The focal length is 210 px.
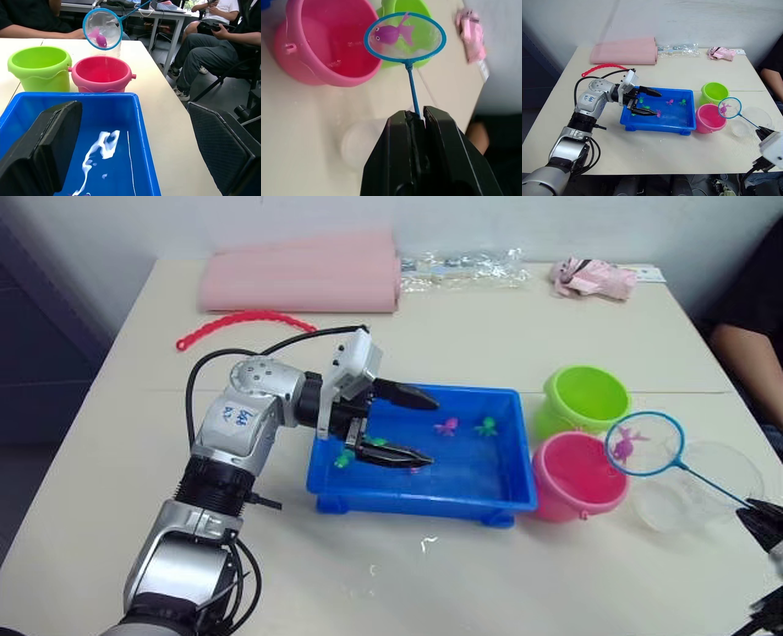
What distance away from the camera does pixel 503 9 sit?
0.68m

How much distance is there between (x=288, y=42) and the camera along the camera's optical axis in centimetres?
20.1

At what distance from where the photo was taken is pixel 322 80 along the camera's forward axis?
0.702 ft

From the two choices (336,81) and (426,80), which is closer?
(336,81)

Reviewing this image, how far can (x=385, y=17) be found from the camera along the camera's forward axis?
222mm

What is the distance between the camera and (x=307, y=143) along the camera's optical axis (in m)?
0.28

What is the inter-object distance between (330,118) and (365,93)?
76 mm

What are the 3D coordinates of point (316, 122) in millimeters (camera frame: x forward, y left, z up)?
(291, 102, -33)

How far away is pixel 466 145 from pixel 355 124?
0.28 metres

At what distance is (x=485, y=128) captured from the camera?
0.79 meters

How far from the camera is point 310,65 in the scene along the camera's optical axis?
0.660ft

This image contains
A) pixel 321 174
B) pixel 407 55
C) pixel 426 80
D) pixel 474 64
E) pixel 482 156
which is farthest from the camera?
pixel 474 64

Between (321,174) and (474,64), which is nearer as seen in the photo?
(321,174)

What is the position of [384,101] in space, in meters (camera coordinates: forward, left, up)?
(0.387, 0.012, -0.006)

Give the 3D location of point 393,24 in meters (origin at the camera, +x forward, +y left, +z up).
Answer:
(0.216, -0.002, 0.075)

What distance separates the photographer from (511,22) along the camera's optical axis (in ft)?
2.29

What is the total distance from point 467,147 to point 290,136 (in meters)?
0.25

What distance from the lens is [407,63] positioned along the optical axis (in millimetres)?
200

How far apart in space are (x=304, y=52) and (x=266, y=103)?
9.8 cm

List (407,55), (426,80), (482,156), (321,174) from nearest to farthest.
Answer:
(482,156) < (407,55) < (321,174) < (426,80)

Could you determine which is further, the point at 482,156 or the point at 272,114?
the point at 272,114

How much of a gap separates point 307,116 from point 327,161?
0.07m

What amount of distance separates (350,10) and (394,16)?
0.07 metres
